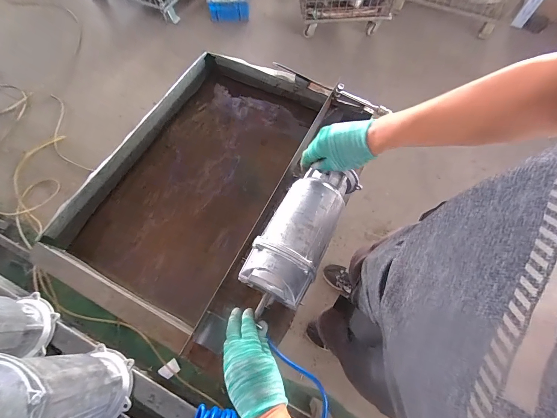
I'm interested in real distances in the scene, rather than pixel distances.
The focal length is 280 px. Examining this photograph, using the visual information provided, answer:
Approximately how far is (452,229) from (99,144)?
1920 millimetres

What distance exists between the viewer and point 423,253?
34.2cm

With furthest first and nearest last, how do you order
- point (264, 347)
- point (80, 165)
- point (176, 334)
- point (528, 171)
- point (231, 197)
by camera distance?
point (80, 165) → point (231, 197) → point (176, 334) → point (264, 347) → point (528, 171)

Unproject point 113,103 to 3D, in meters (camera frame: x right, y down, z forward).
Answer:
(-1.070, -0.681, 1.835)

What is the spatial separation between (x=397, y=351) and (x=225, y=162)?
640mm

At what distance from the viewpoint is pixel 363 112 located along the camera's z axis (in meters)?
0.78

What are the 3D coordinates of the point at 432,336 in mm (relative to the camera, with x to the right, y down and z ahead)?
(142, 118, 262)

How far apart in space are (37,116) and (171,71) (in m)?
0.93

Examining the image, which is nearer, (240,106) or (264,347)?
(264,347)

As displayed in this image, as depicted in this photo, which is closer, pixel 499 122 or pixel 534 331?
pixel 534 331

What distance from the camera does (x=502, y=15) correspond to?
2014 mm

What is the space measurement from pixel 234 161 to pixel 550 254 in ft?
2.32

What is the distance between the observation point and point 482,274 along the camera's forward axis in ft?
0.81

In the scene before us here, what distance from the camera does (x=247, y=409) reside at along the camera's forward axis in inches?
15.88

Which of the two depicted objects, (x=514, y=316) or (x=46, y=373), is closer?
(x=514, y=316)

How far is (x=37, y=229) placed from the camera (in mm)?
1539

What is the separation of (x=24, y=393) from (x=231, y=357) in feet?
0.79

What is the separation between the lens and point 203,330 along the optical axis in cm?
54.3

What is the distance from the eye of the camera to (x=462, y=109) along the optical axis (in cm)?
37.2

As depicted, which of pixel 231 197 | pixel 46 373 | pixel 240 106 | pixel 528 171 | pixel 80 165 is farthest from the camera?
pixel 80 165

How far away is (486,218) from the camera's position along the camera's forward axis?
10.71 inches

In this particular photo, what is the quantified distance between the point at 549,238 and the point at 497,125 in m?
0.23

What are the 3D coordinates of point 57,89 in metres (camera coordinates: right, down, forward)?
(-1.561, -0.845, 1.998)
